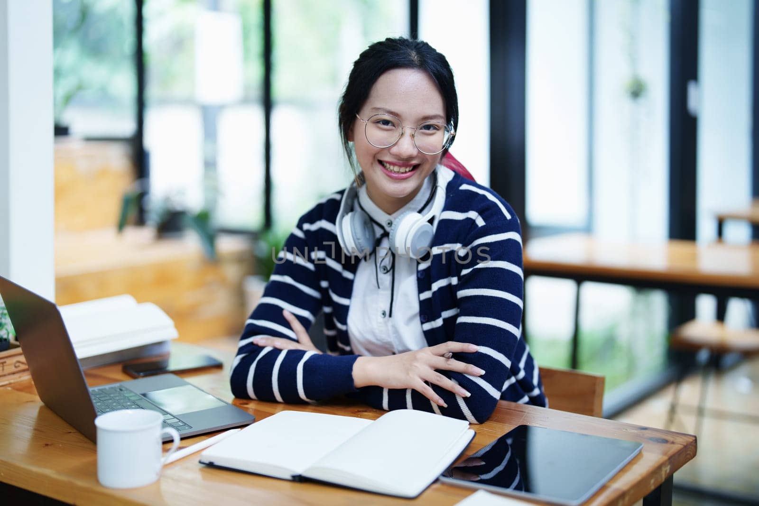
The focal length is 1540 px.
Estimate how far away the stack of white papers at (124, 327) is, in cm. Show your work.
Edges: (71, 342), (173, 321)
Physical size across the view ≈ 17.5 cm
Size in pixels = √((173 - 71)² + (342 - 321)²) = 104 px
Distance = focal length × physical size / size in pixels = 1540 × 17.5 / 104 = 259.1 cm
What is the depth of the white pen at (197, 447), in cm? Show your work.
Edges: (163, 461), (240, 430)
Physical size across the view ≈ 11.2 cm
Size in pixels = √((240 - 163)² + (461 - 430)²) = 83 px
Distance = focal length × physical size / size in pixels = 1540 × 11.2 / 83 = 207.8 cm
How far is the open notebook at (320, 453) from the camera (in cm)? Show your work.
Edges: (200, 461), (473, 430)
Physical size across the view ≈ 35.7 cm
Size in pixels = √((473 - 200)² + (461 - 430)²) = 275 px
Distance = focal length × physical size / size in pixels = 1540 × 35.7 / 275 = 199.9 cm
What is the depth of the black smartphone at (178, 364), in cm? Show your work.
Edges: (122, 369), (218, 359)
Physical size across the view ≈ 15.9 cm
Size in pixels = √((218 - 122)² + (369 - 359)²) = 97 px
Distance = focal length × physical size / size in pixels = 1540 × 15.9 / 97 = 252.4 cm
